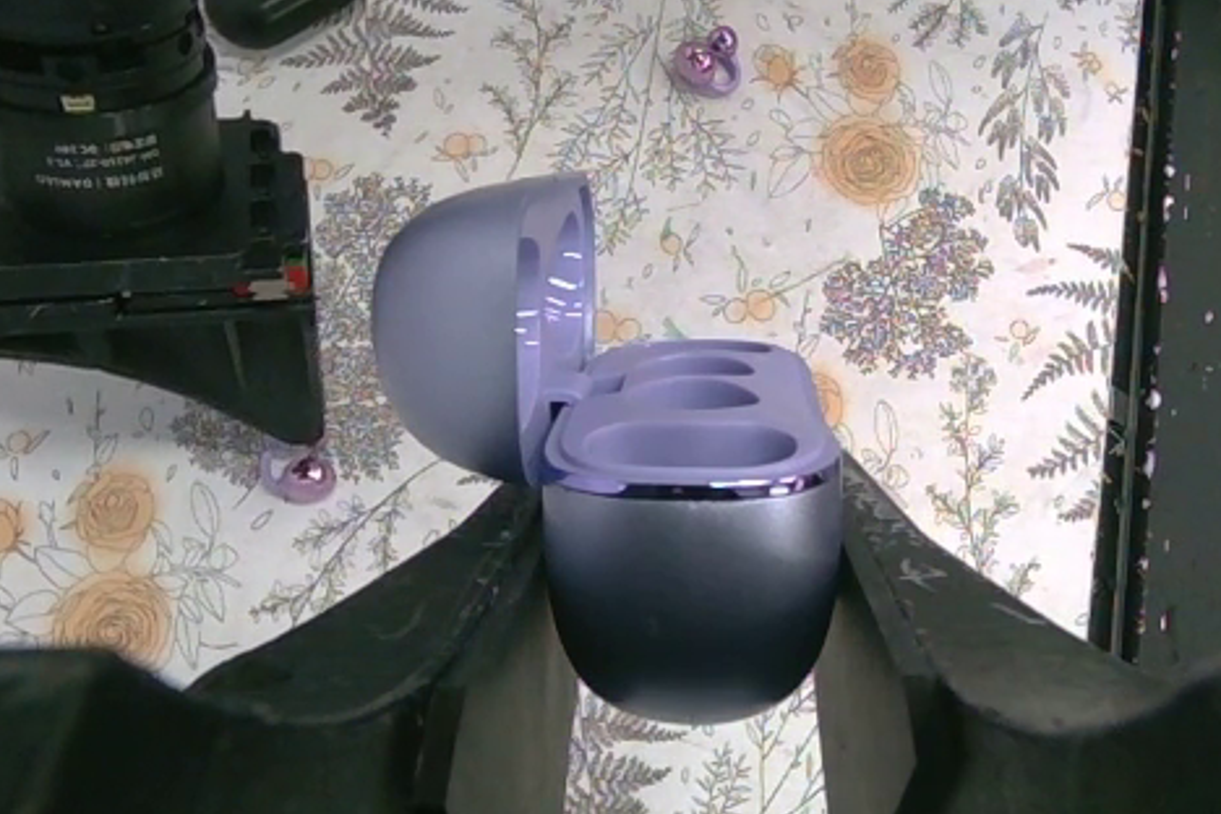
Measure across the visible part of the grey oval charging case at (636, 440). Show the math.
Physical size ≈ 5.8 cm
Edge pixels: (466, 194), (802, 679)
Size in the image = √((802 − 466)² + (679 − 194)²) = 590 px
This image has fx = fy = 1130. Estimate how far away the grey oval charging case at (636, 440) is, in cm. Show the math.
Depth = focal length × physical size / size in the image = 1130 × 5.8 / 590 = 11.1 cm
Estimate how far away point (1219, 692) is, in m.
0.038
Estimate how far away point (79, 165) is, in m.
0.280
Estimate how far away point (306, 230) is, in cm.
32.3
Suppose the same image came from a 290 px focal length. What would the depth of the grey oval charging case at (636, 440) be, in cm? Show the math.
Depth = focal length × physical size / size in the image = 290 × 5.8 / 590 = 2.9 cm
